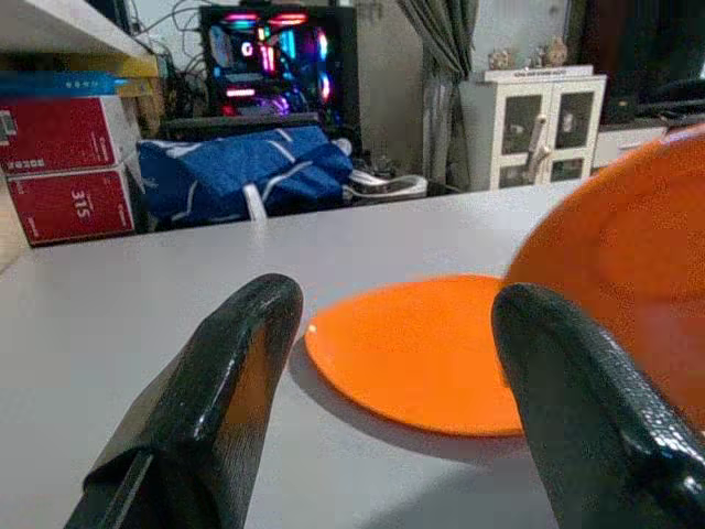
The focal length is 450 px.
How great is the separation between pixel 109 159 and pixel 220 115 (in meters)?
0.581

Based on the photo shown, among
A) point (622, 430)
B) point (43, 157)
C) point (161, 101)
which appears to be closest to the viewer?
point (622, 430)

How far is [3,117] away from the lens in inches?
25.18

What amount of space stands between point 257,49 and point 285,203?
2.105 feet

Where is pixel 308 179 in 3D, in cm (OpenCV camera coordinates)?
(-8.7, -15.5, 82.7)

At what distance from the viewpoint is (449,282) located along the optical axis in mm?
483

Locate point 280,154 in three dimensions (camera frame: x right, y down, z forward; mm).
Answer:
(-133, -190, 788)

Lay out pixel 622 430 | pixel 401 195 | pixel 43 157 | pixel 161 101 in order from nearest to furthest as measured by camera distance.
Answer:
pixel 622 430 → pixel 43 157 → pixel 401 195 → pixel 161 101

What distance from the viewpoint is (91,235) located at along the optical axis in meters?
0.728

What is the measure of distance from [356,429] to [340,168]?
2.151 feet

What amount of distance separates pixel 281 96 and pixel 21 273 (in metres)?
0.877

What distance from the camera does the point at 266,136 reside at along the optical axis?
0.885 metres

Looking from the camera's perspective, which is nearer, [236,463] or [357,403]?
[236,463]

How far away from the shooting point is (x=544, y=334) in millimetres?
79

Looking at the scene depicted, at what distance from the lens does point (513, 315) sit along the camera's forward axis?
0.094m

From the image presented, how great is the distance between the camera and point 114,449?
0.059 metres

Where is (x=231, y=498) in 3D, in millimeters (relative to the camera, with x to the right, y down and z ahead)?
(-18, 34, 65)

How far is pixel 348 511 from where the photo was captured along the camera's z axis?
0.808 feet

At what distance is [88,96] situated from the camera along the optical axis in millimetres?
677

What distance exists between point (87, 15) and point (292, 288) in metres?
0.594

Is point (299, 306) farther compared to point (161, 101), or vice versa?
point (161, 101)

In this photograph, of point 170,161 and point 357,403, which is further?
point 170,161

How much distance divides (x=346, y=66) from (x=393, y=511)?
1189 millimetres
